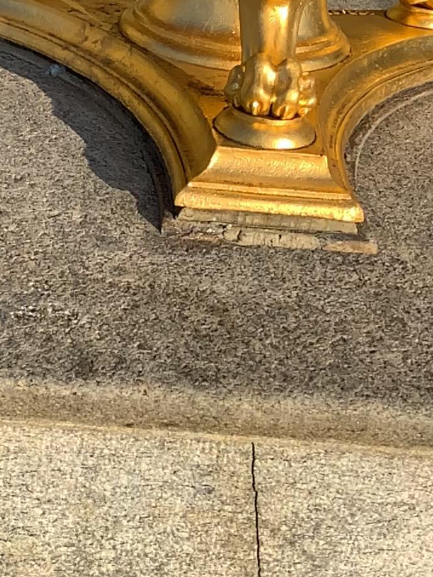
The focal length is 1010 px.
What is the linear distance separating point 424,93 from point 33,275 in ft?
2.52

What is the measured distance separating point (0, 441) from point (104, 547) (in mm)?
171

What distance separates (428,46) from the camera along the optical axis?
1558 millimetres

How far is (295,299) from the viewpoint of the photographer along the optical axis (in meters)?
0.95

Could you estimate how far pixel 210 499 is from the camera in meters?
1.04

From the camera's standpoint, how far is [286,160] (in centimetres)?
104

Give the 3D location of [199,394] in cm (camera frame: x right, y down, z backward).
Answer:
(-1, 8, -82)

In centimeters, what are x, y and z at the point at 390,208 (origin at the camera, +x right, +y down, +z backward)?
(19, -9, -114)

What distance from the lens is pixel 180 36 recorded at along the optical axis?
4.16 ft

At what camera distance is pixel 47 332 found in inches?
33.5

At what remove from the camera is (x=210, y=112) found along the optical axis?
1102mm

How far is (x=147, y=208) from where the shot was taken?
1077 mm

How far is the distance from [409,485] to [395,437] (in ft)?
0.59

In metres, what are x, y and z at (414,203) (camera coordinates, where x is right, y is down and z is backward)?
(0.22, -0.10, -1.16)

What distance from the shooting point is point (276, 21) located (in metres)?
1.07
